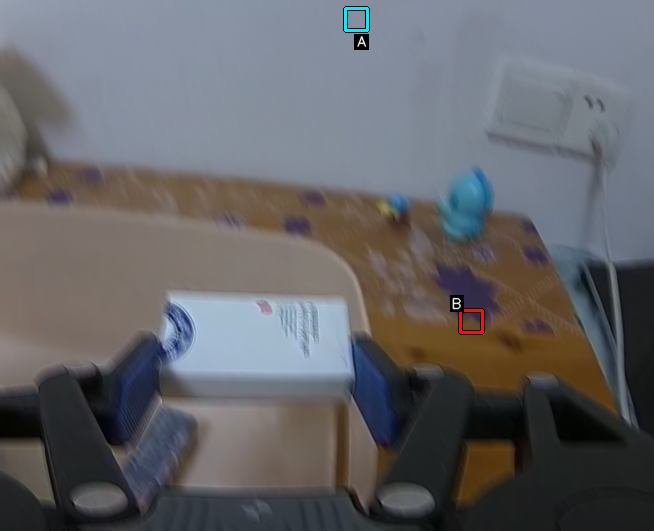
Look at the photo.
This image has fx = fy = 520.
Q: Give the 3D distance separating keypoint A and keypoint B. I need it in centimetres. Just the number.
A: 30.4
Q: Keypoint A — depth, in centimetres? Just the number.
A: 47.0
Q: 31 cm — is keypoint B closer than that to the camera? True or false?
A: False
